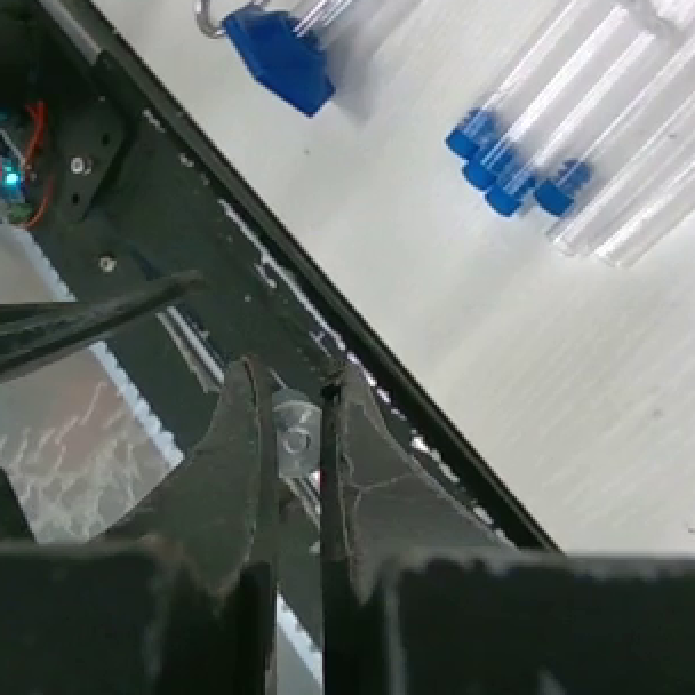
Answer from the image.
Along whichever side is longest, how long is the blue cap at column 284, row 60 (cm)?
=> 4.8 centimetres
